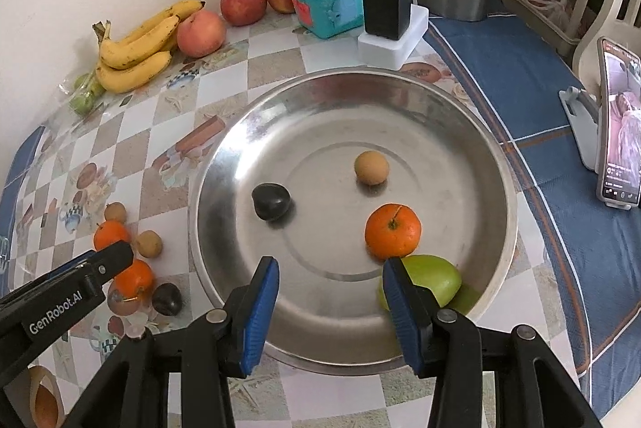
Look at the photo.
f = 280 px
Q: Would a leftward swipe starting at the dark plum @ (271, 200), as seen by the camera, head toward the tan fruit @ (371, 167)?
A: no
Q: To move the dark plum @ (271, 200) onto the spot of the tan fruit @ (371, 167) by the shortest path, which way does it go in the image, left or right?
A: right
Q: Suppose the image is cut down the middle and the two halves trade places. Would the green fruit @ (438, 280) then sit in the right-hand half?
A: no
